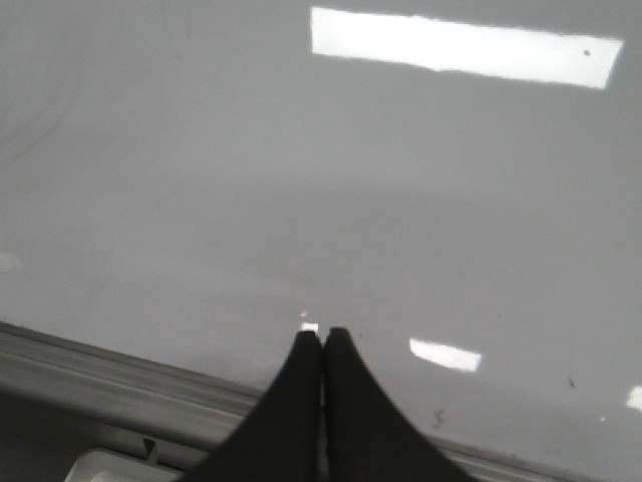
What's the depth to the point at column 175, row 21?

~17.1 centimetres

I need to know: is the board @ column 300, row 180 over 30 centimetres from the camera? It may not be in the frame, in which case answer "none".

No

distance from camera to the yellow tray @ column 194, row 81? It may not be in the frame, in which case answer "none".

none

